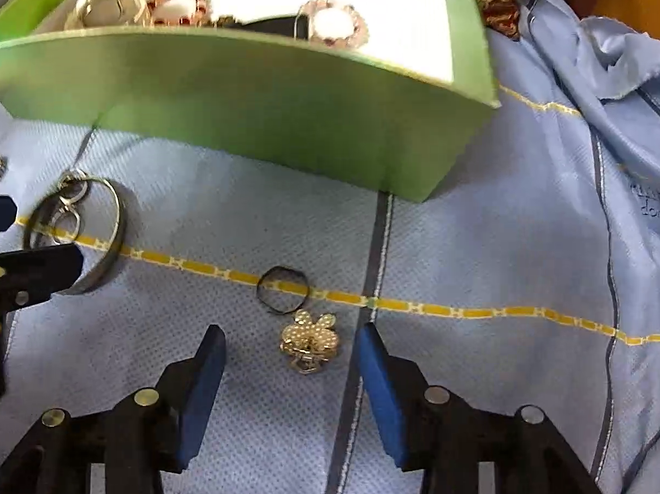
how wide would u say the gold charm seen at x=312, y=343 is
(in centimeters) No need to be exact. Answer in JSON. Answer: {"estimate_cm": 2}
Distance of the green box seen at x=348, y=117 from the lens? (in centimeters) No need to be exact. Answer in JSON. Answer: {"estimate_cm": 11}
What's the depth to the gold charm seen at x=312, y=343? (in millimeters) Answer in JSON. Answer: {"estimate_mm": 122}
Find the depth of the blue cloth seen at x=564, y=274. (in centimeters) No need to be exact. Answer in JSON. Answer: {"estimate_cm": 14}
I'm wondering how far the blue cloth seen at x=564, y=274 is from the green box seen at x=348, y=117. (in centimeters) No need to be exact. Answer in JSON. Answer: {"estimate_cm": 14}
